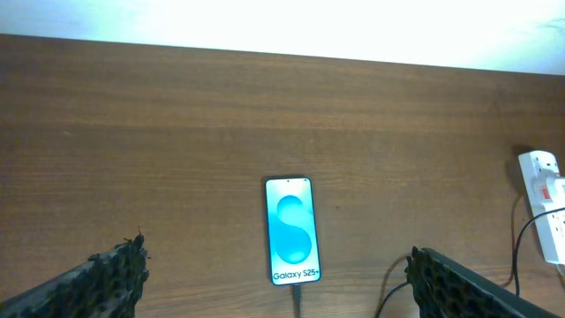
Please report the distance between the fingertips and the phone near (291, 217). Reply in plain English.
The separation between the fingertips and the phone near (291, 217) measures 357 millimeters.
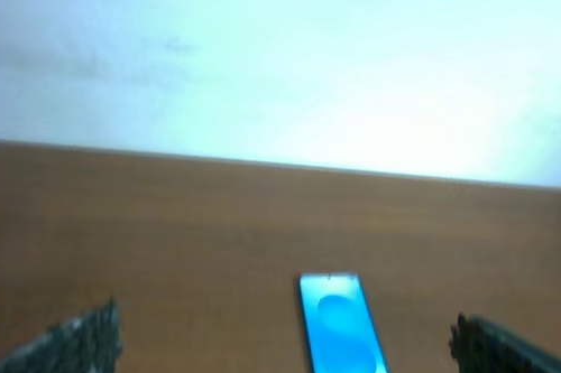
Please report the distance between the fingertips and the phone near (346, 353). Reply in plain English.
The separation between the fingertips and the phone near (346, 353) measures 296 millimeters.
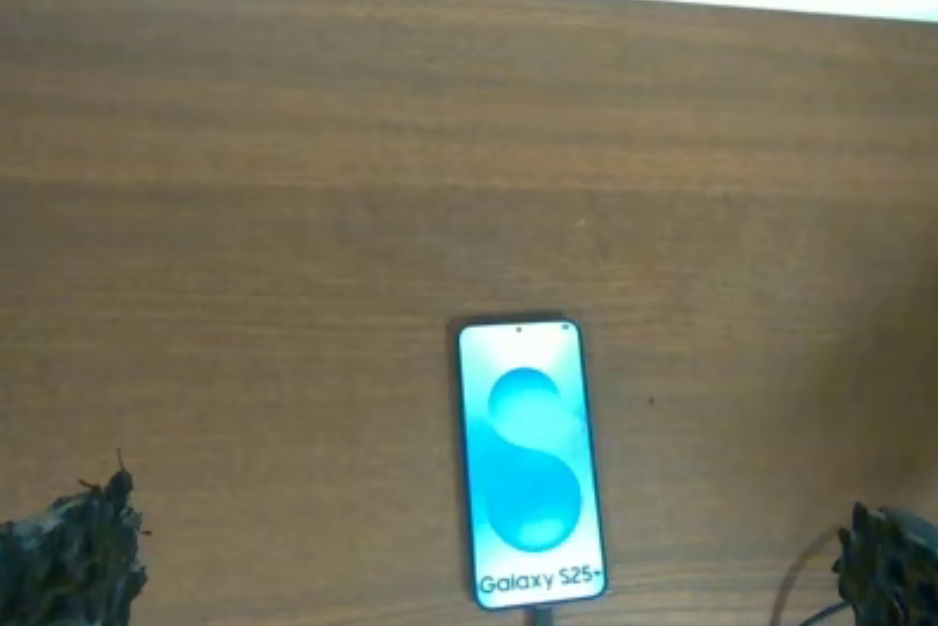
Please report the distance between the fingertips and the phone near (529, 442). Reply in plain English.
The separation between the fingertips and the phone near (529, 442) measures 357 millimeters.
